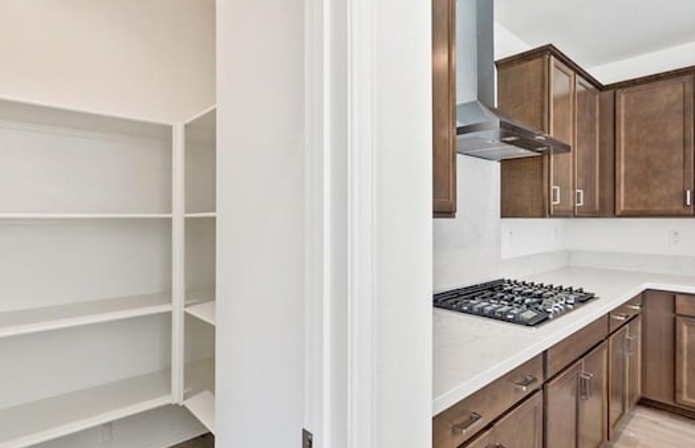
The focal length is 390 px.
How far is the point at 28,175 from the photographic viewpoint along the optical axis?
1.78m

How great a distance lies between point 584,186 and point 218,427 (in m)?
2.93

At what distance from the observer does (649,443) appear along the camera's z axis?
2406mm

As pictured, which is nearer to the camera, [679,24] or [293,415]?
[293,415]

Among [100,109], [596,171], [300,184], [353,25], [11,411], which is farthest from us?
[596,171]

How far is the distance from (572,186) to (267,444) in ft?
8.74

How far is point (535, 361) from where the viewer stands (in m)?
1.42

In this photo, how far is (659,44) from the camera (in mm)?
3228

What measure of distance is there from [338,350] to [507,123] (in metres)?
1.48

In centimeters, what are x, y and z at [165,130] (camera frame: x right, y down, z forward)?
(-98, -50, 205)

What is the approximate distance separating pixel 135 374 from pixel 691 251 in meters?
3.98

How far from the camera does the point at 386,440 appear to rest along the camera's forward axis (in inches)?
26.9

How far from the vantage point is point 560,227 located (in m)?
3.62

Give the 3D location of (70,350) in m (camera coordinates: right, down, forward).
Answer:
(-1.41, 0.64, 1.87)

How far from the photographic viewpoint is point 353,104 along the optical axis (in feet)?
2.19

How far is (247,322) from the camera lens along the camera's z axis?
43.2 inches

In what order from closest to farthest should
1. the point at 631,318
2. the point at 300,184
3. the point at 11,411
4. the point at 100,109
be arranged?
the point at 300,184, the point at 11,411, the point at 100,109, the point at 631,318

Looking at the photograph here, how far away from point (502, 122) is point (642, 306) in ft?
6.41

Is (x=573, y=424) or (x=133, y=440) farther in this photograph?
(x=133, y=440)

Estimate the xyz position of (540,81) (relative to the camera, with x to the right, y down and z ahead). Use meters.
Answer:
(1.18, -0.87, 2.54)

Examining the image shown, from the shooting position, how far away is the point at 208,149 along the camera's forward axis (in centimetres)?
241

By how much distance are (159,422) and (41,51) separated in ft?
6.74

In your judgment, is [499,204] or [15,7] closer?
[15,7]
